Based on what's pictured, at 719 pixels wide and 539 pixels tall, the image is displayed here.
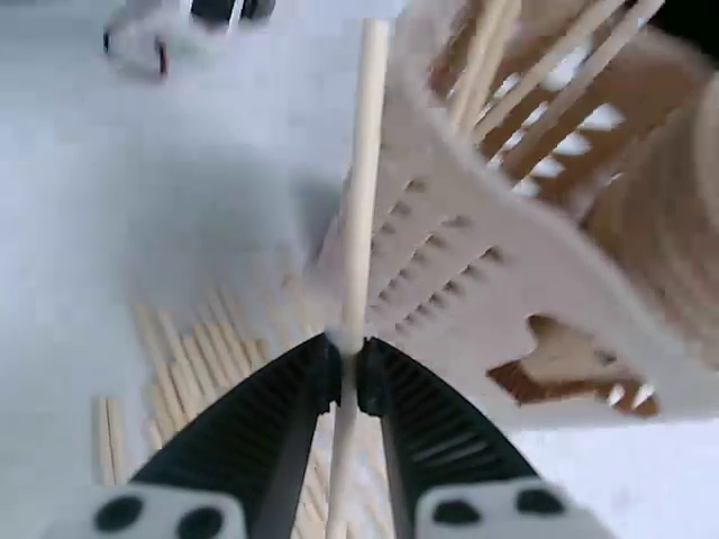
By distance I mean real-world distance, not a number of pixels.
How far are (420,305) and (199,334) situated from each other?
118 mm

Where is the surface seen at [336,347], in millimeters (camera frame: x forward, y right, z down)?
(132, -9, 20)

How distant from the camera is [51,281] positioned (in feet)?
0.816

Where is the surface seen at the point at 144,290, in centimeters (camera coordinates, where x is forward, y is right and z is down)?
(25.8, -11.5, 1.0)

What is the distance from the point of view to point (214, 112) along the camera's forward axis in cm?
30.1

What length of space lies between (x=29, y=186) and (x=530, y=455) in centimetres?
29.7

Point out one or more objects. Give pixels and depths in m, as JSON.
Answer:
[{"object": "single wooden chopstick", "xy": [363, 192], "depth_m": 0.121}]

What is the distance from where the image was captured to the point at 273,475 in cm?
8.4

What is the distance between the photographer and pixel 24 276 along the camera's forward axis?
24.6cm

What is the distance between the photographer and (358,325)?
0.434 feet

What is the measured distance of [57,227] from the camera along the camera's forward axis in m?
0.258

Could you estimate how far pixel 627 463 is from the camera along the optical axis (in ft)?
0.944

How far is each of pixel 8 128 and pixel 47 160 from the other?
0.027 m

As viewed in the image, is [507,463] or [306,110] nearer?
[507,463]

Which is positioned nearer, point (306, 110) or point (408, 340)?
point (408, 340)

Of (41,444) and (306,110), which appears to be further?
(306,110)

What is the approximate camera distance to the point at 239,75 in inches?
12.32
